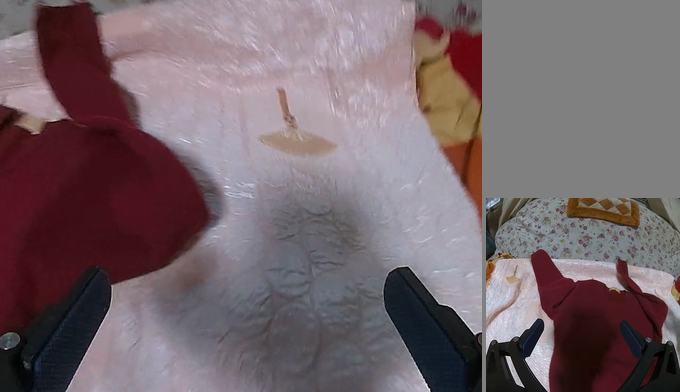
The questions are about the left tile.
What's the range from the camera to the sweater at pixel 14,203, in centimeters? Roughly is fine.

24 centimeters

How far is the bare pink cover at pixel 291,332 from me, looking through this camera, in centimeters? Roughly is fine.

22 centimeters

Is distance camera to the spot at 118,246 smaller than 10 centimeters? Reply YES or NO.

NO

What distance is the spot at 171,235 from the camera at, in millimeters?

243 millimeters

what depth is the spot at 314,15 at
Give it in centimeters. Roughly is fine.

34 centimeters

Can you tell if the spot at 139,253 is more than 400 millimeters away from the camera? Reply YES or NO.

NO

